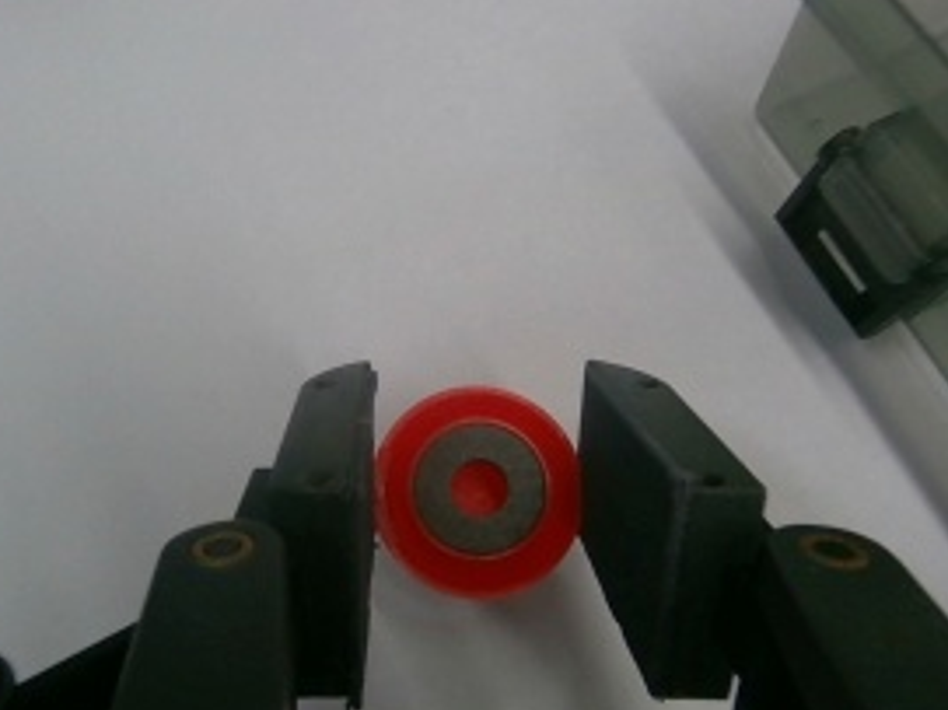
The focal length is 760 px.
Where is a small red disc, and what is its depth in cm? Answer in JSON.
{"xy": [477, 463], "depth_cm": 8.9}
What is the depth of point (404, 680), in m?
0.122
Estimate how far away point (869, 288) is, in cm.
12.0
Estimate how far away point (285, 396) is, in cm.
13.9
